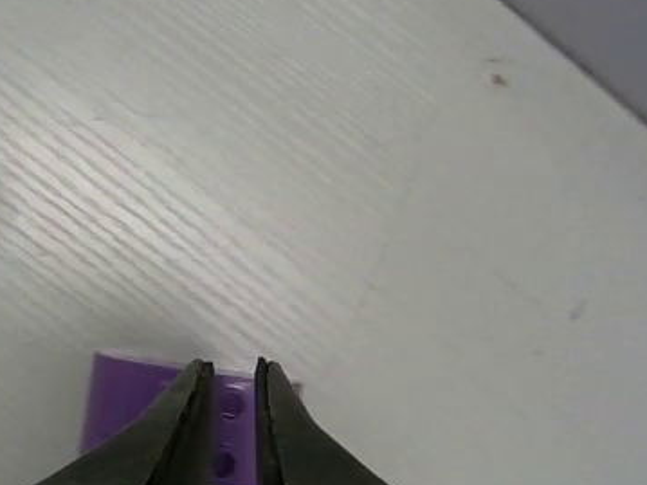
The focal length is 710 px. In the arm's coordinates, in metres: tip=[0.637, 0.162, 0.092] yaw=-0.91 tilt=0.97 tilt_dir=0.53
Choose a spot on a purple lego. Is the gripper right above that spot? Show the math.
Purple lego: at (125, 381)
Where the gripper would land: (203, 370)
Offset right in the image ~ -0.023 m
Offset up in the image ~ -0.004 m
Image right, in the arm's axes = (cos(yaw), sin(yaw)) = (cos(-0.91), sin(-0.91)) = (0.614, -0.790)
Image up, in the arm's axes = (-sin(yaw), cos(yaw)) = (0.790, 0.614)
Move = offset right * image right + offset up * image up = -0.023 * (0.614, -0.790) + (-0.004) * (0.790, 0.614) = (-0.017, 0.016) m
Goal = tip + move = (0.637, 0.162) + (-0.017, 0.016) = (0.620, 0.178) m
Length of the move = sqrt((-0.017)**2 + 0.016**2) = 0.023 m
Lined up (within 0.02 m)? 0.023 >= 0.02, so no
